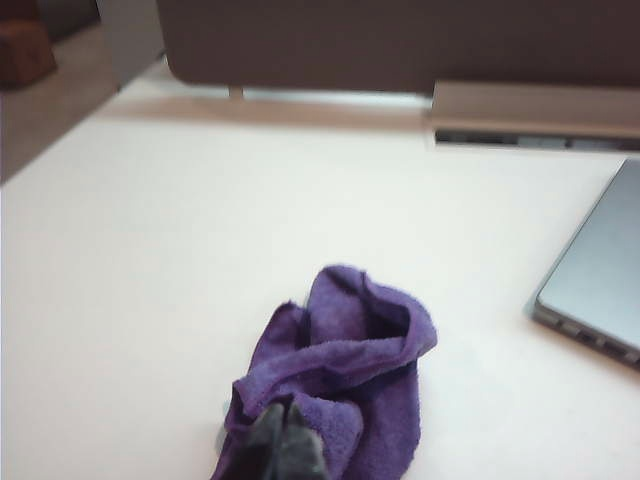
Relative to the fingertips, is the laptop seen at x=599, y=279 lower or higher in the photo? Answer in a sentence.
The laptop seen at x=599, y=279 is higher in the photo.
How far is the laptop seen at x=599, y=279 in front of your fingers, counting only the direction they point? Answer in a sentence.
The approach depth from the fingertips to the laptop seen at x=599, y=279 is about 25.8 centimetres.
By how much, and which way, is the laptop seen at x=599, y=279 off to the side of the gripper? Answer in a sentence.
To line the gripper up with the laptop seen at x=599, y=279, it needs to move 23.5 centimetres to the right.
